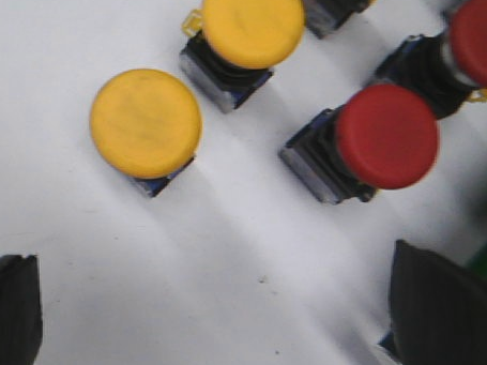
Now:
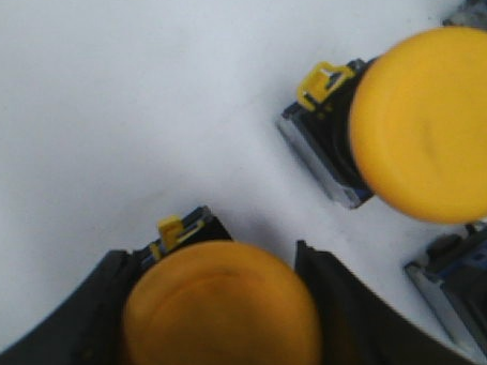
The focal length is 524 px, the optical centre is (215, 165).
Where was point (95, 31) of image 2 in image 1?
[52, 18]
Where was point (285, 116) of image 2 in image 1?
[181, 53]
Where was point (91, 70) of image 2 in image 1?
[51, 43]
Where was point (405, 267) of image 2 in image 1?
[279, 153]
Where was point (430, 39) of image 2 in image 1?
out of view
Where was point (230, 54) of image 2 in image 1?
[144, 25]
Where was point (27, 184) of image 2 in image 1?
[14, 122]
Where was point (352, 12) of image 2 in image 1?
out of view
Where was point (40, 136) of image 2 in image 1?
[20, 89]
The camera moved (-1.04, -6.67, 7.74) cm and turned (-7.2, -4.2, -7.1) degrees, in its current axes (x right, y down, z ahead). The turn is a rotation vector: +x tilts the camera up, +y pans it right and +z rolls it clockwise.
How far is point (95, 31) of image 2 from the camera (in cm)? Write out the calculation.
Same point in image 1: (52, 18)
Lens distortion: small
Corrected for the turn = (52, 18) rotated by (7.2, 4.2, 7.1) degrees = (111, -70)
Parallax in y = -70 - 31 = -101 px
Pixels from centre = -70 - 165 = -235 px
Depth = (focal length × move down - pixels from centre × move ahead) / parallax = (524 × (-6.67) - (-235) × 7.74) / (-101) = (-3495.08 - (-1818.9)) / (-101) = -1676.18 / (-101) = 16.6 cm
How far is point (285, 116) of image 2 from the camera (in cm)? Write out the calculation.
Same point in image 1: (181, 53)
Lens distortion: small
Corrected for the turn = (181, 53) rotated by (7.2, 4.2, 7.1) degrees = (238, -19)
Parallax in y = -19 - 116 = -135 px
Pixels from centre = -19 - 165 = -184 px
Depth = (focal length × move down - pixels from centre × move ahead) / parallax = (524 × (-6.67) - (-184) × 7.74) / (-135) = (-3495.08 - (-1424.16)) / (-135) = -2070.92 / (-135) = 15.3 cm
